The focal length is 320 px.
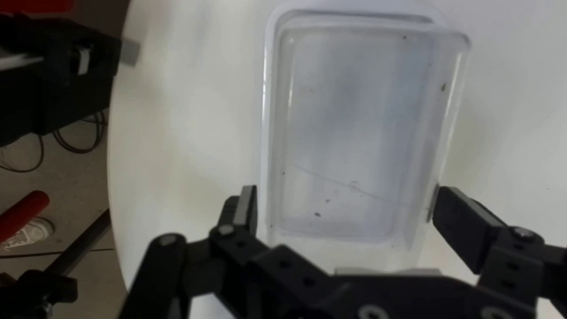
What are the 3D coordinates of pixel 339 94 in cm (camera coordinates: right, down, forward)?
(3.7, -4.5, 22.2)

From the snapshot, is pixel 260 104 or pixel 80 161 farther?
pixel 80 161

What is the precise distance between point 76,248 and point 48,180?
108.6cm

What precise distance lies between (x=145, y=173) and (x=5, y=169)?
125.7 cm

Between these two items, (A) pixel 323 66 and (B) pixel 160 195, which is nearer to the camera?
(A) pixel 323 66

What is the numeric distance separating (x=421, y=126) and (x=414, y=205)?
0.204 ft

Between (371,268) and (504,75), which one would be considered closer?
(504,75)

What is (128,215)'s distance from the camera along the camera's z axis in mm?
268

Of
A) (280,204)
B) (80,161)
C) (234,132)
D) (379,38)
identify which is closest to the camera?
(379,38)

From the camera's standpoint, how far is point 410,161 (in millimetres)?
238

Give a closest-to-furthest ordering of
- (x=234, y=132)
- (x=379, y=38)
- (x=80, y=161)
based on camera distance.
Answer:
1. (x=379, y=38)
2. (x=234, y=132)
3. (x=80, y=161)

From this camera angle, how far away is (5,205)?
3.980 ft

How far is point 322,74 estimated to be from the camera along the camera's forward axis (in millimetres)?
218

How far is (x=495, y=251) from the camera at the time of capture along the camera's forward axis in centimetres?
9.7

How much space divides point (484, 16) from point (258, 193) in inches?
7.50

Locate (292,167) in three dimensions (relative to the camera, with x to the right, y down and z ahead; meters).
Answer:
(0.006, 0.005, 0.245)

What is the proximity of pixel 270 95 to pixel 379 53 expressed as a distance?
0.077 metres

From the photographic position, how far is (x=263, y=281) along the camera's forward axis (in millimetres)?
91

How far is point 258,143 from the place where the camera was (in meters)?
0.239

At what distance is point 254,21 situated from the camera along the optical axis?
207 millimetres

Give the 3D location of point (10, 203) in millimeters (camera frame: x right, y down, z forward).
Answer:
(-1020, 158, 1208)

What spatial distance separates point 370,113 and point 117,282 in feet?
4.638

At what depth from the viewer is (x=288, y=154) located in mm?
241
